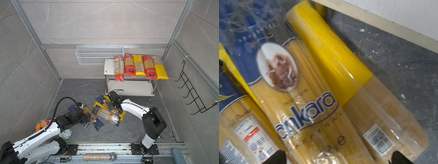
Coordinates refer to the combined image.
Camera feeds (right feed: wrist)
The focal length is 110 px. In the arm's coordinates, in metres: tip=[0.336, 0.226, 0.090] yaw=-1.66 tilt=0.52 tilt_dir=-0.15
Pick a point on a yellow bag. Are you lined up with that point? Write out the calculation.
Yellow bag: pixel (383, 124)
Spot straight below the gripper: (336, 143)
Offset right in the picture: about 0.064 m
Offset up in the picture: about 0.015 m
Picture right, in the arm's axes = (cos(yaw), sin(yaw)) = (cos(-1.66), sin(-1.66)) = (-0.089, -0.996)
Picture up, in the arm's axes = (-sin(yaw), cos(yaw)) = (0.996, -0.089)
Move = offset right * picture right + offset up * picture up = 0.064 * (-0.089, -0.996) + 0.015 * (0.996, -0.089) = (0.009, -0.065) m
New position = tip + move = (0.336, 0.226) + (0.009, -0.065) = (0.345, 0.161) m
Length of the move = sqrt(0.009^2 + (-0.065)^2) = 0.066 m
Lined up (within 0.02 m)? 0.066 >= 0.02, so no
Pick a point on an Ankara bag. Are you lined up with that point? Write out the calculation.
Ankara bag: pixel (307, 113)
Spot straight below the gripper: (336, 143)
Offset right in the picture: about -0.032 m
Offset up in the picture: about 0.031 m
Picture right, in the arm's axes = (cos(yaw), sin(yaw)) = (cos(-1.66), sin(-1.66)) = (-0.089, -0.996)
Picture up, in the arm's axes = (-sin(yaw), cos(yaw)) = (0.996, -0.089)
Move = offset right * picture right + offset up * picture up = -0.032 * (-0.089, -0.996) + 0.031 * (0.996, -0.089) = (0.034, 0.029) m
New position = tip + move = (0.336, 0.226) + (0.034, 0.029) = (0.370, 0.255) m
Length of the move = sqrt(0.034^2 + 0.029^2) = 0.045 m
Lined up (within 0.02 m)? 0.045 >= 0.02, so no
